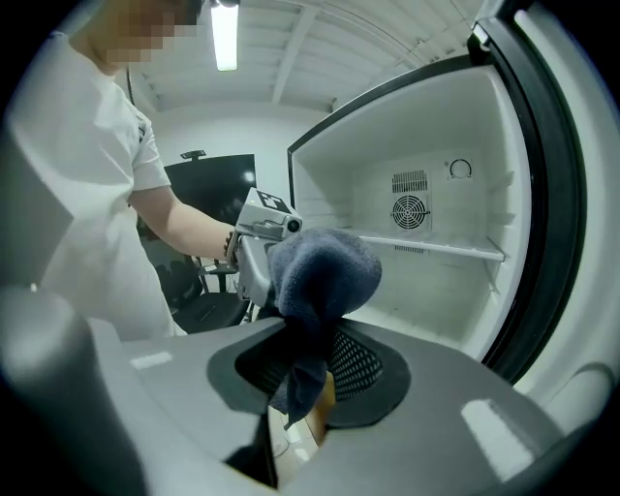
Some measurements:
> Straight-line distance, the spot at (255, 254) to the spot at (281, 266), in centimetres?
4.8 centimetres
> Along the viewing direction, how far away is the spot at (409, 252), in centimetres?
34.1 centimetres
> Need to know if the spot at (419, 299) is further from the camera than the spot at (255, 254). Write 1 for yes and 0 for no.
1
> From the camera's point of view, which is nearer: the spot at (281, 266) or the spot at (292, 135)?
the spot at (281, 266)
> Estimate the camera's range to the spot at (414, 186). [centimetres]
29.8 centimetres
